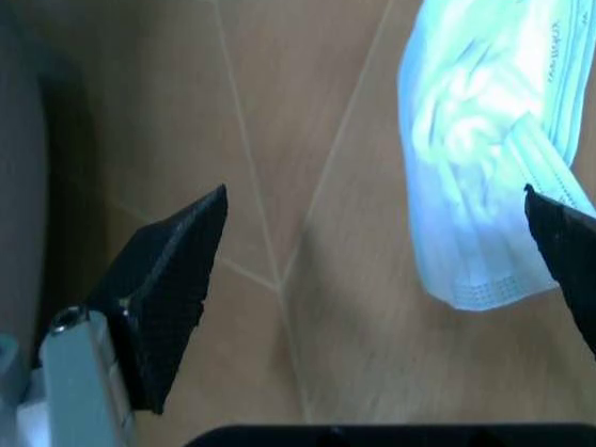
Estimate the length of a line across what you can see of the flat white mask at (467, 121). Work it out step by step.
Actual size ≈ 9.0 cm
Edges: (399, 118), (580, 126)
Apparent size = √((580 − 399)² + (126 − 118)²) = 181 px
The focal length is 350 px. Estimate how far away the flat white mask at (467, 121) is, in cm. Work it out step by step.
Distance = focal length × actual size / apparent size = 350 × 9.0 / 181 = 17.4 cm
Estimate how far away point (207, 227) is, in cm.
10.3
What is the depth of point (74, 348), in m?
0.062
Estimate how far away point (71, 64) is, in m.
0.289
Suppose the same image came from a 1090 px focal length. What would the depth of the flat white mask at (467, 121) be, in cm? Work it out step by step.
Distance = focal length × actual size / apparent size = 1090 × 9.0 / 181 = 54.2 cm
